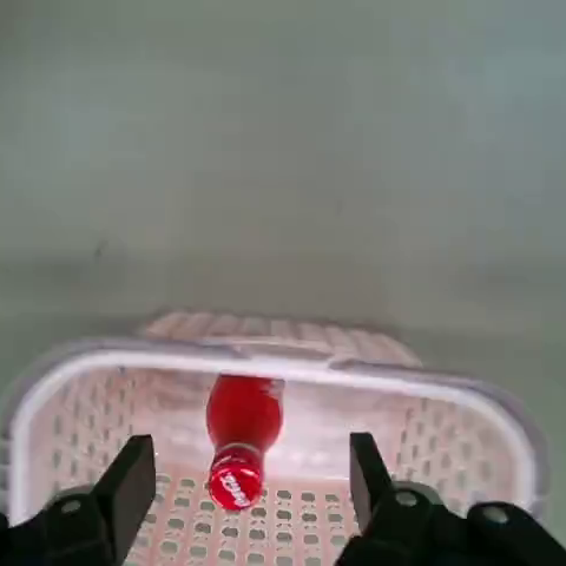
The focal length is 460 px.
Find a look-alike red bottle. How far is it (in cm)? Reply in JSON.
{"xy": [245, 413], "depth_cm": 29.8}
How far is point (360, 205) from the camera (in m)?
0.38
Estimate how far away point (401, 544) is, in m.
0.08
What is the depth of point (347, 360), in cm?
26.0
